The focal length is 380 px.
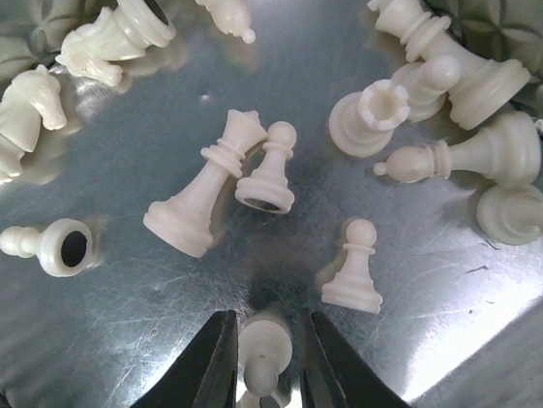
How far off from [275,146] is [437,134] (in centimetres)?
4.6

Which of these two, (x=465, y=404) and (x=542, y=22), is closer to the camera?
(x=542, y=22)

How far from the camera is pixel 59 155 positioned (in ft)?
0.36

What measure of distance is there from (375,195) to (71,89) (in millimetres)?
94

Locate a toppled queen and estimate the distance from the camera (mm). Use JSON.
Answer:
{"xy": [207, 187], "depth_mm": 98}

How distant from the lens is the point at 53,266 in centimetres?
9.7

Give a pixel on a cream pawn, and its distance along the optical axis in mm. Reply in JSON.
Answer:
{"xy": [265, 344], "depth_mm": 101}

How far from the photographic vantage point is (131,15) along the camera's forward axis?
93 mm

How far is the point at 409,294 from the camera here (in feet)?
0.36

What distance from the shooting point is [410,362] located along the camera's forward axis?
0.11m

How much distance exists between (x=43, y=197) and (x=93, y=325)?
0.134 feet

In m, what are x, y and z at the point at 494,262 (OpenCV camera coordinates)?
(0.063, 0.017, 0.108)

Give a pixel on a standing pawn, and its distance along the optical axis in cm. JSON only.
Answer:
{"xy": [353, 271], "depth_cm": 10.1}

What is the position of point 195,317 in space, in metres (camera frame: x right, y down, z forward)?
(-0.022, 0.033, 0.111)

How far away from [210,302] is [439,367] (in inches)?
2.70

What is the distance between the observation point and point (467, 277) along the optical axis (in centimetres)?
10.9

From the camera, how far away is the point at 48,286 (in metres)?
0.11

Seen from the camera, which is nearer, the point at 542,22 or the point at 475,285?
the point at 542,22

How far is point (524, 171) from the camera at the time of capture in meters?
0.09
